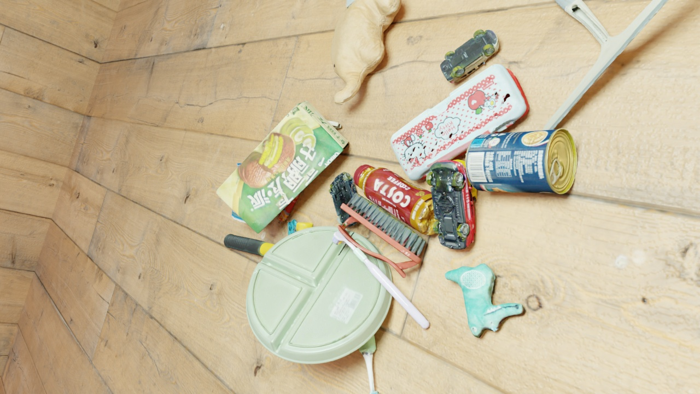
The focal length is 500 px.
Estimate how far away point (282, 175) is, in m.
0.889
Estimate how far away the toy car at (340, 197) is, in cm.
85.6
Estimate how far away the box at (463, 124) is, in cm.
70.6
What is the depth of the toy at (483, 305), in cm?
63.2
